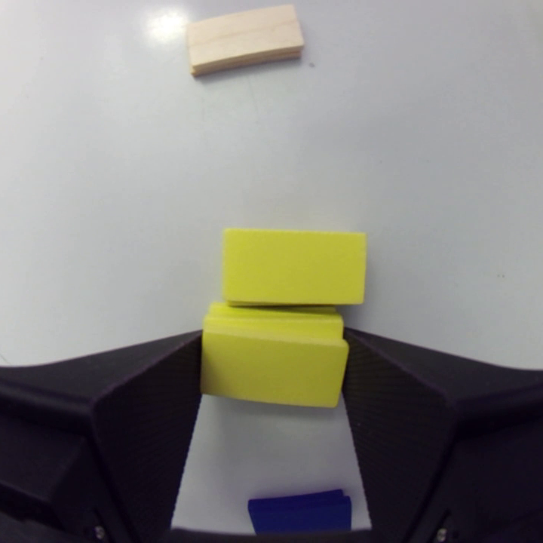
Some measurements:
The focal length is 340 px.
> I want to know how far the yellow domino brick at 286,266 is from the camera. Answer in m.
0.104
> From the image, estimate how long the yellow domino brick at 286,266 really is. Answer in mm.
44
